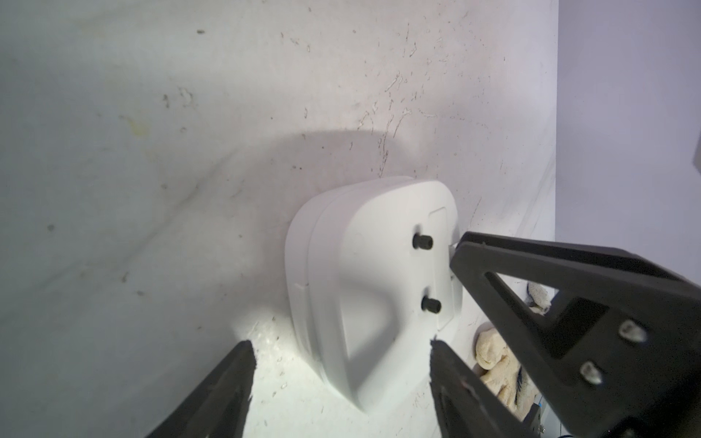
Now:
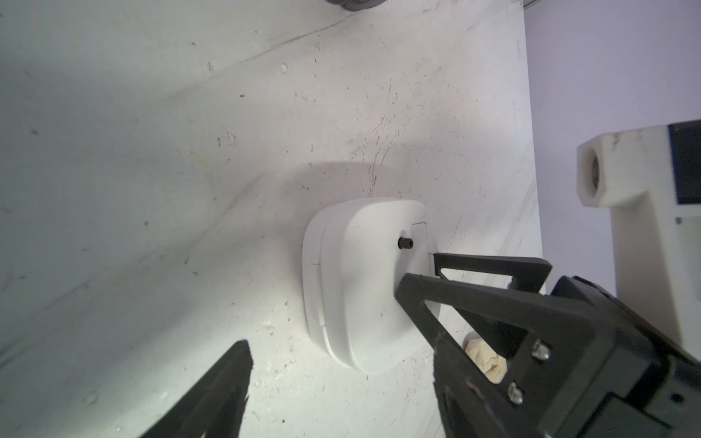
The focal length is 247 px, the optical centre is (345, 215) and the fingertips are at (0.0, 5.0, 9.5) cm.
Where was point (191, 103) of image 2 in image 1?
[117, 39]
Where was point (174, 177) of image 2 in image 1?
[94, 155]
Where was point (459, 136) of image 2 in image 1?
[483, 102]
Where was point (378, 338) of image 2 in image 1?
[390, 369]
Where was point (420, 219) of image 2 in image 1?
[440, 204]
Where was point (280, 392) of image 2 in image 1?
[268, 425]
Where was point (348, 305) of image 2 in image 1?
[347, 327]
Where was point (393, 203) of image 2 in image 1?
[409, 188]
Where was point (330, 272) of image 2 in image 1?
[323, 292]
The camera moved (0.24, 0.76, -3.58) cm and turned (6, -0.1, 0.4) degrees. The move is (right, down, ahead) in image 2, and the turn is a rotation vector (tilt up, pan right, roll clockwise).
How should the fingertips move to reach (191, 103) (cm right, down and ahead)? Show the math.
Match in image 1: (117, 39)
Lens distortion: small
Corrected for the turn = (117, 39) rotated by (-6, 0.1, -0.4) degrees = (131, 77)
Shift in x = 131 - 191 = -60 px
Pixels from centre = 131 - 345 = -214 px
Depth = (focal length * move right - pixels from centre * move ahead) / shift = (247 * 0.24 - (-214) * (-3.58)) / (-60) = (59.28 - 766.12) / (-60) = -706.84 / (-60) = 11.8 cm
Right of the camera ~ -7.3 cm
Down from the camera ~ -5.0 cm
From the fingertips = (right, down, depth) - fingertips = (-7.3, -5.0, 11.8) - (0.0, 5.0, 9.5) = (-7.3, -10.0, 2.3) cm
Between the fingers? no
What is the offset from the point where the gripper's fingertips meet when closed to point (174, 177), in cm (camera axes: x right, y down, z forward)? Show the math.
Match in image 1: (94, 155)
Lens distortion: small
Corrected for the turn = (94, 155) rotated by (-6, 0.1, -0.4) degrees = (99, 184)
Shift in x = 99 - 174 = -75 px
Pixels from centre = 99 - 345 = -246 px
Depth = (focal length * move right - pixels from centre * move ahead) / shift = (247 * 0.24 - (-246) * (-3.58)) / (-75) = (59.28 - 880.68) / (-75) = -821.4 / (-75) = 11.0 cm
Right of the camera = (x - centre x) * depth / focal length = (174 - 345) * 11.0 / 247 = -7.6 cm
Down from the camera = (y - centre y) * depth / focal length = (177 - 215) * 11.0 / 247 = -1.7 cm
From the fingertips = (right, down, depth) - fingertips = (-7.6, -1.7, 11.0) - (0.0, 5.0, 9.5) = (-7.6, -6.7, 1.5) cm
Between the fingers? no
